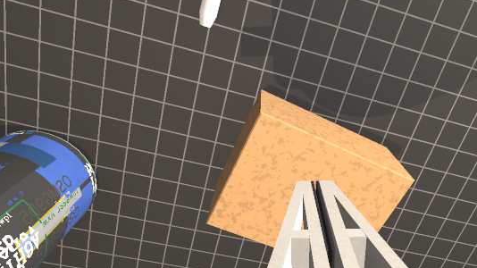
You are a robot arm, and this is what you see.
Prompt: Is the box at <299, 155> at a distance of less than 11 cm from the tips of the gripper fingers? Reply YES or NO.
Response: YES

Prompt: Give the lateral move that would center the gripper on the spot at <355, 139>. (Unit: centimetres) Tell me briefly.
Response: For the spot at <355, 139>: 4.0 cm right.

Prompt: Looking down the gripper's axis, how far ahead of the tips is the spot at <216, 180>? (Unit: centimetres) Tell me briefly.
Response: 13.1 cm in the pointing direction.

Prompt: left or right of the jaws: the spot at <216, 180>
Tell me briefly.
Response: Left, I think.

